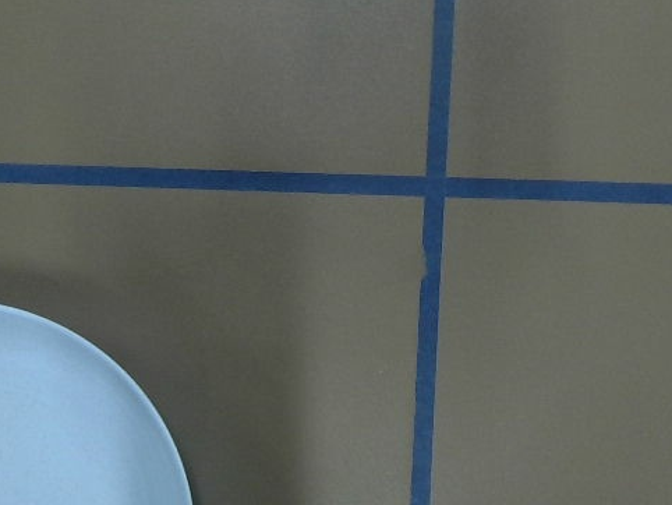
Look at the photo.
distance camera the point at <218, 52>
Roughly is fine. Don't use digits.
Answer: Thirty-three centimetres
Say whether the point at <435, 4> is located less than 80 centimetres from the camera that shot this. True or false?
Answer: True
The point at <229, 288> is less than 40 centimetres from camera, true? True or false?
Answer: True
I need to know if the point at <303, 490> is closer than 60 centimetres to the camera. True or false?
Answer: True
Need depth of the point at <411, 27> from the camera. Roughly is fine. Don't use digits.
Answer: Thirty-two centimetres
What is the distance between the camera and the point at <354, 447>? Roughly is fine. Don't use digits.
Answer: Thirty-two centimetres
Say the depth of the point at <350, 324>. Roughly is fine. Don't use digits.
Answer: Thirty-two centimetres
